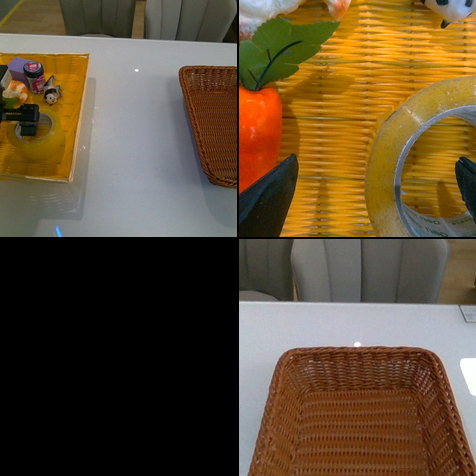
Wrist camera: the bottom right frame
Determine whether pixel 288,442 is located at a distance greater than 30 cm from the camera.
Yes.
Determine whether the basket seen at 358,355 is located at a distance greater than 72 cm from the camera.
No.
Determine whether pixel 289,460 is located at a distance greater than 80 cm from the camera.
No.
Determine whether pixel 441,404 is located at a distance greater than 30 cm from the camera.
Yes.
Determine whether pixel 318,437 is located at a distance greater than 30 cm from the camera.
Yes.
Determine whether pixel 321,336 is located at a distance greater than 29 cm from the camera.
Yes.
